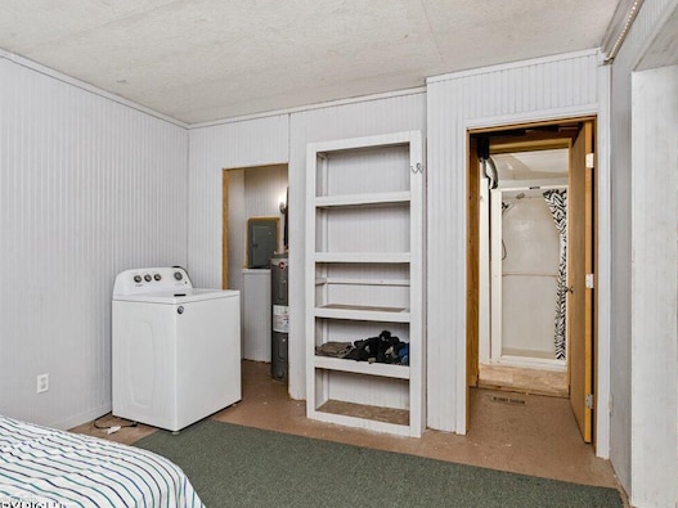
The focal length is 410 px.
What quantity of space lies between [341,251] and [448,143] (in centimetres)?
118

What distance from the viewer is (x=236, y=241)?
5.07 m

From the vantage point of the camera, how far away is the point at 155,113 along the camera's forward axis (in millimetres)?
3592

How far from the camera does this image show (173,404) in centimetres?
277

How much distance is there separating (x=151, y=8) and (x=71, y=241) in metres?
1.69

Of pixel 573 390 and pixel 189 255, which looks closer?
pixel 573 390

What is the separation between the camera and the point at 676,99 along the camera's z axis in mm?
1956

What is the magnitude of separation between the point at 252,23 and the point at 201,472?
249 cm

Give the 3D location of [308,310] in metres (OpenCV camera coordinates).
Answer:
(-0.23, 0.43, 3.12)

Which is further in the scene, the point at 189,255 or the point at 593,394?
the point at 189,255

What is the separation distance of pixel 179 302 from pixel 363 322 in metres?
1.42

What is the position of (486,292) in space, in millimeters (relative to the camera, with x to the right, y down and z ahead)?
(1635, 428, 4586)

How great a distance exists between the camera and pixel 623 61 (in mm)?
2215

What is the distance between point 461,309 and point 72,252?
2746 mm

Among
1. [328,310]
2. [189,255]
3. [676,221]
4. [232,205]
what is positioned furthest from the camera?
[232,205]

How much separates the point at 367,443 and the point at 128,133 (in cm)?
298

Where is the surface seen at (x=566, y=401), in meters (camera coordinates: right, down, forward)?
(1.90, 1.24, 3.46)

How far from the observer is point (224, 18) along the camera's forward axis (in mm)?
2210

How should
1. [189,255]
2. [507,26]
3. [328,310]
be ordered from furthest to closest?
[189,255], [328,310], [507,26]

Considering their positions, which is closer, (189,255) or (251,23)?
(251,23)

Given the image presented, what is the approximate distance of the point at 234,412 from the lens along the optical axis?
3209 millimetres

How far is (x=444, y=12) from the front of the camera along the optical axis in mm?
2173

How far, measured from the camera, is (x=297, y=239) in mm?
3543
